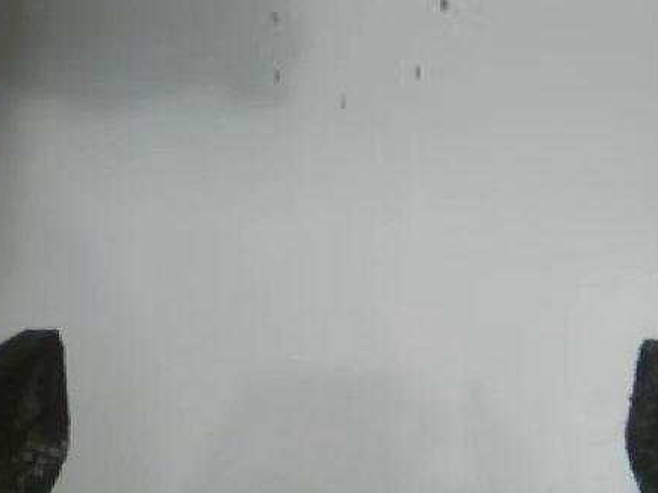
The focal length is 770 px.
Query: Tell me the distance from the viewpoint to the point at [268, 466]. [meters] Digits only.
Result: 0.386
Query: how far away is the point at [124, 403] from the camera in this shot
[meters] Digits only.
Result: 0.389
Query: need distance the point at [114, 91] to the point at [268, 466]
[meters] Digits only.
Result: 0.195
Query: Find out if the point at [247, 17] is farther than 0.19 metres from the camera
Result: Yes
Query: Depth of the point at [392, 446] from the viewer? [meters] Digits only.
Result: 0.379
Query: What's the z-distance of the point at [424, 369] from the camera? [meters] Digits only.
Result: 0.373
